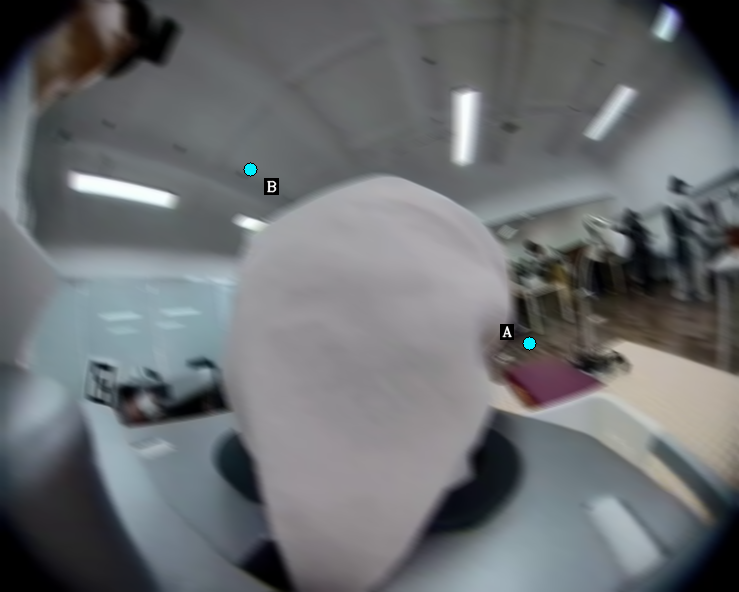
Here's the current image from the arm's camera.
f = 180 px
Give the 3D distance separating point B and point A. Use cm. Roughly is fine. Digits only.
489
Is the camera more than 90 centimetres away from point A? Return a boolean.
true
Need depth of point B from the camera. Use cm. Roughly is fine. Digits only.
220
